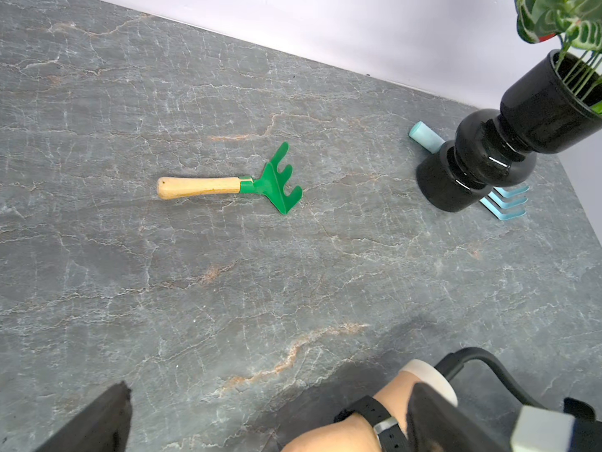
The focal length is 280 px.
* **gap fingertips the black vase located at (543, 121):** 394 millimeters.
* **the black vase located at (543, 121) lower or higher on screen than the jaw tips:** Higher.
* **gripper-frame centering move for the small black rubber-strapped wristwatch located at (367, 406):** Right by 85 millimeters and down by 131 millimeters.
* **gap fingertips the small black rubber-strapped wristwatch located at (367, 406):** 179 millimeters.
